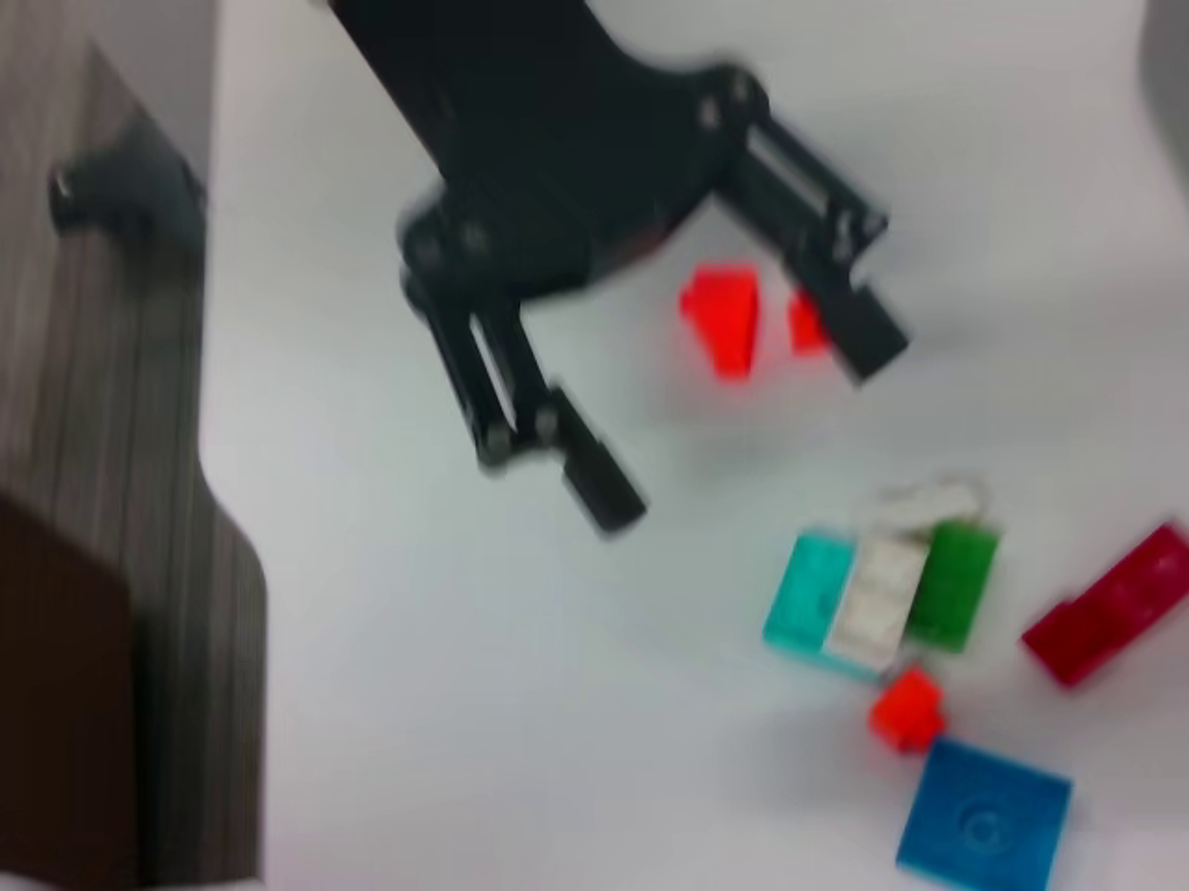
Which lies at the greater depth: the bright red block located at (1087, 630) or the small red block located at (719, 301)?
It's the small red block.

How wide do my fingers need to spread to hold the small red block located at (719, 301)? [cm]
Something like 2 centimeters.

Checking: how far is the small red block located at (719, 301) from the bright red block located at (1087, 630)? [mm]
It's about 129 millimeters.

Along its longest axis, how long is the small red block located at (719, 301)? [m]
Around 0.03 meters long.

